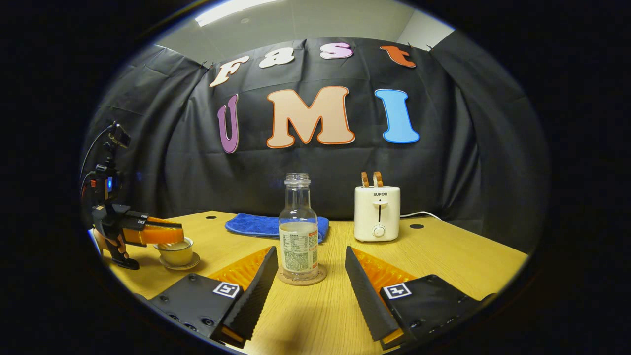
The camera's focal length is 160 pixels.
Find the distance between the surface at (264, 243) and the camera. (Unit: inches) Maybe 13.1 in.
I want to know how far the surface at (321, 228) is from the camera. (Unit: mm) I'd say 381 mm.
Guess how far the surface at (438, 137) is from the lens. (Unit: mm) 444 mm.
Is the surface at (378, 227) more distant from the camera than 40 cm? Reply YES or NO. NO
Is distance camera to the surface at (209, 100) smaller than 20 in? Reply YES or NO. NO
